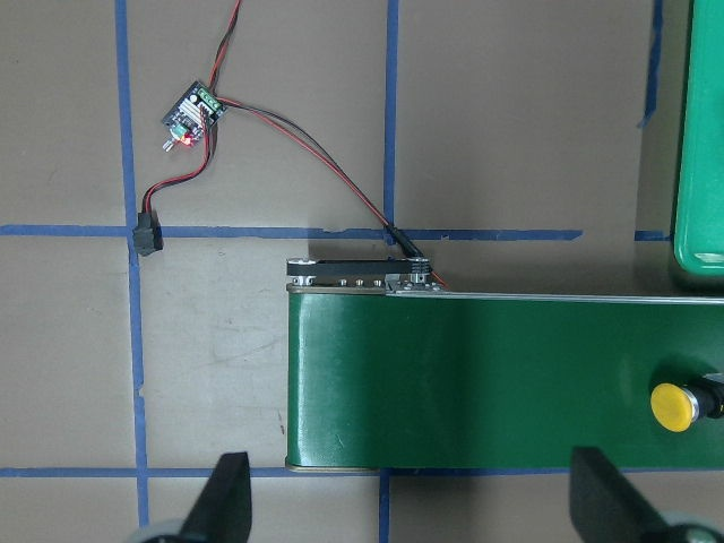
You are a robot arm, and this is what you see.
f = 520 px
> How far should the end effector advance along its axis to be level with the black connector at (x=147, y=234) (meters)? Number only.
0.318
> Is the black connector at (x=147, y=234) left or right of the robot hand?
left
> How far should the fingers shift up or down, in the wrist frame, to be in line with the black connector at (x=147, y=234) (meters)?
0.057 up
